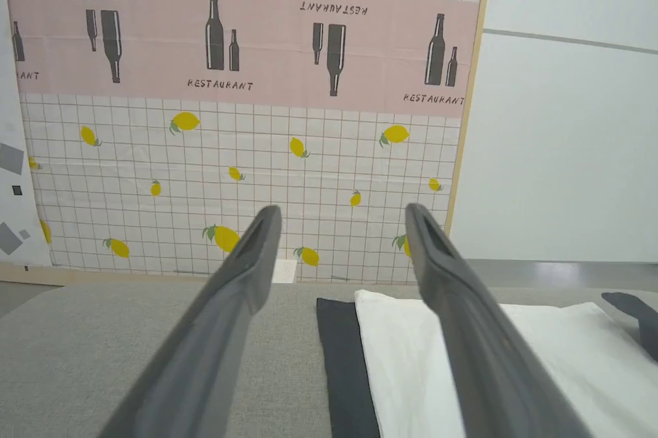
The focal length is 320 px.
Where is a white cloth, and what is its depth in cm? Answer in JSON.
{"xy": [633, 401], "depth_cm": 30.4}
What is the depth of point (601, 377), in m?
0.33
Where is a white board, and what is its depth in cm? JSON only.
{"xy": [604, 124], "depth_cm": 109.8}
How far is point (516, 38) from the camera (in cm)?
101.4
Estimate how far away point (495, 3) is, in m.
0.98
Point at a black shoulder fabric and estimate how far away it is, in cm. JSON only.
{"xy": [349, 399], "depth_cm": 30.2}
